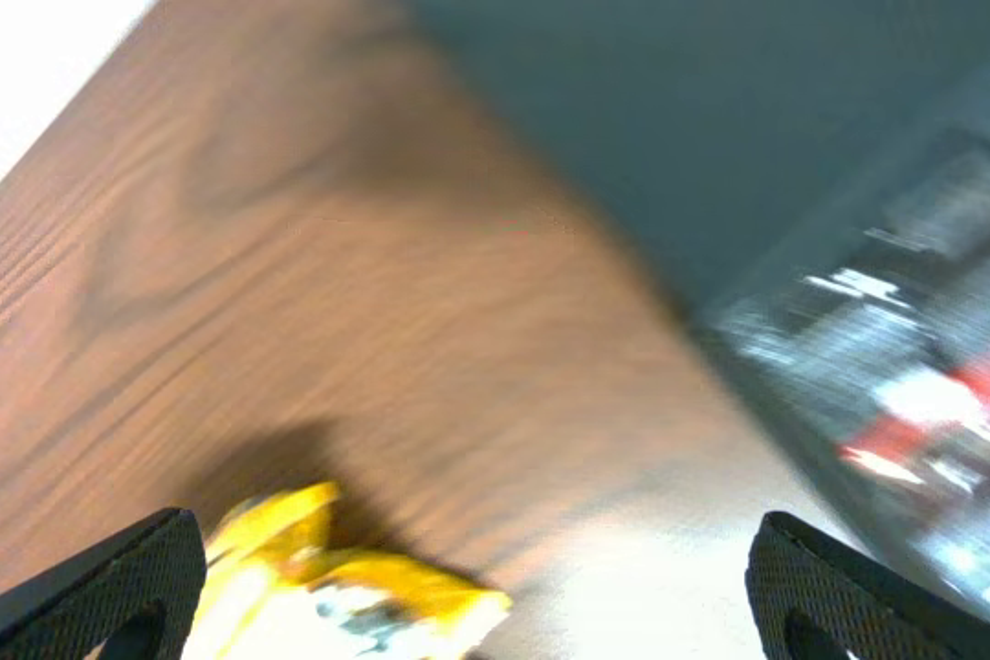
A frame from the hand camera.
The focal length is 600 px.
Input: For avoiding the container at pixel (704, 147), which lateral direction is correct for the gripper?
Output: left
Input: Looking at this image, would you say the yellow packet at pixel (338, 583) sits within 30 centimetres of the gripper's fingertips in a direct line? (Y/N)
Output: Y
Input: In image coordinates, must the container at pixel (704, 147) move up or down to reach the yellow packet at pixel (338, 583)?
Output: down
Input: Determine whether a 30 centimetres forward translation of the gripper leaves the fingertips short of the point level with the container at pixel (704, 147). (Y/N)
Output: N
